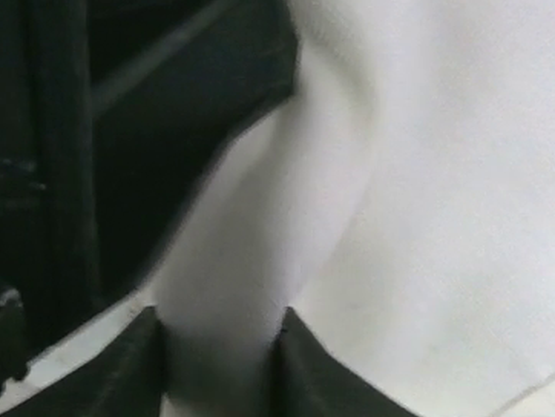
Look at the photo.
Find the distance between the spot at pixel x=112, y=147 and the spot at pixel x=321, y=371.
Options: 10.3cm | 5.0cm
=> 5.0cm
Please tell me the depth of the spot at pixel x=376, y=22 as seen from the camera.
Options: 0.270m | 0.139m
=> 0.139m
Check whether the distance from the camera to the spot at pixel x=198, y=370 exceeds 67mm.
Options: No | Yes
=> Yes
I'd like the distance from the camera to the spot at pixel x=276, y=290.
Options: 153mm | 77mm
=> 153mm
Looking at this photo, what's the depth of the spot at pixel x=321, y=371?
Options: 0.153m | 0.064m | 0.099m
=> 0.099m
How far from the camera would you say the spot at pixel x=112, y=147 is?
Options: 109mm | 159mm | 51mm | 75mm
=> 75mm
